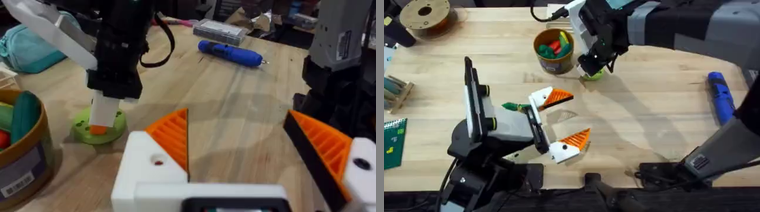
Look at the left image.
Please report the distance between the lens and the blue screwdriver @ column 230, row 54. (in centimetres)
Answer: Somewhere near 65.9 cm.
Quick check: width of the blue screwdriver @ column 230, row 54? (in centimetres)
Answer: I'd put it at 4.5 cm.
how big is the blue screwdriver @ column 230, row 54 lengthwise
(in centimetres)
Answer: 20.9 cm, roughly.
